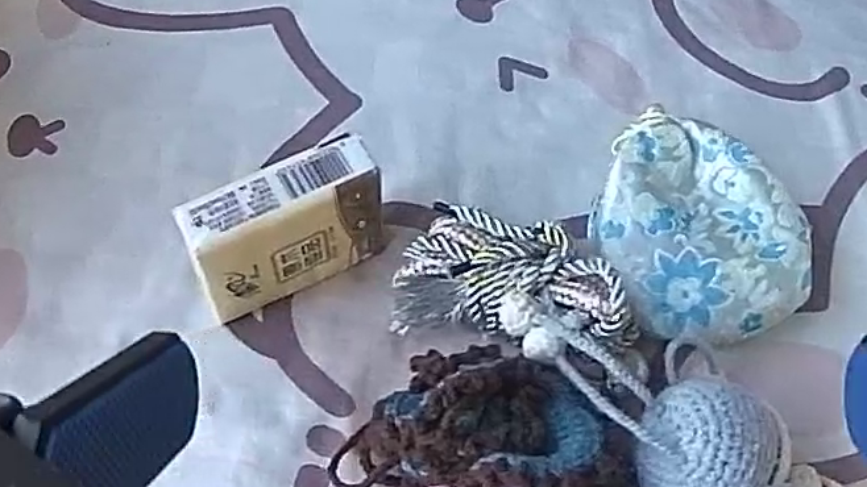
The small tan carton at (281, 244) is the target; the vertical direction the grey-blue crochet ball at (713, 450) needs to travel in the image is up.
To place the striped tassel at (497, 275) at the blue floral pouch at (702, 229), the robot would have to move it horizontally to the right in the image.
The blue floral pouch at (702, 229) lies, in relation to the small tan carton at (281, 244), on the right side of it in the image.
The horizontal direction the grey-blue crochet ball at (713, 450) must move in the image to reach the small tan carton at (281, 244) is left.
The answer for where the striped tassel at (497, 275) is vertically in the image relative to the grey-blue crochet ball at (713, 450) is up.
The blue floral pouch at (702, 229) is the target; the vertical direction the grey-blue crochet ball at (713, 450) needs to travel in the image is up.
